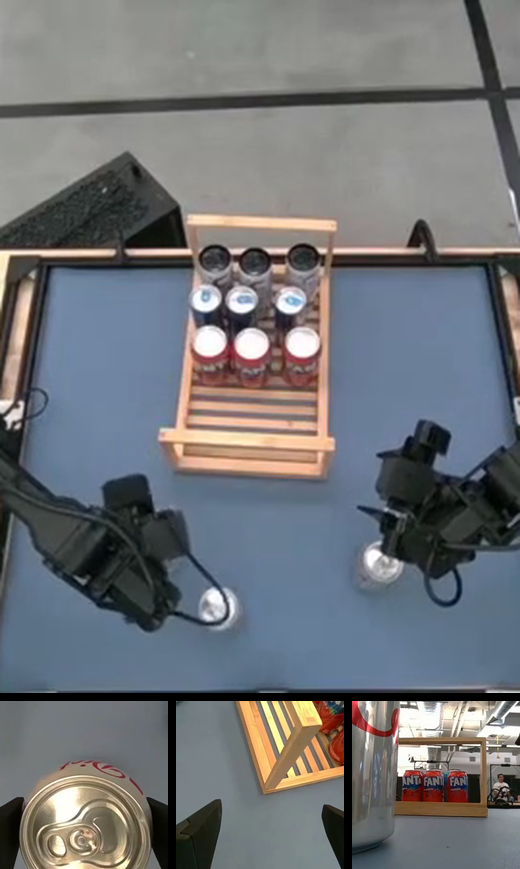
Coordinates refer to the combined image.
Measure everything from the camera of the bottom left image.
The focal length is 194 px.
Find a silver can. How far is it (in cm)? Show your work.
Pixel: (84, 828)
Opposite edges: (21, 819), (152, 819)
Apparent size = 152 - 21 = 131 px
Physical size ≈ 5.8 cm
Depth = focal length × physical size / apparent size = 194 × 5.8 / 131 = 8.6 cm
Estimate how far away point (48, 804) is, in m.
0.087
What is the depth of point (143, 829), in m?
0.082
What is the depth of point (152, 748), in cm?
17.7
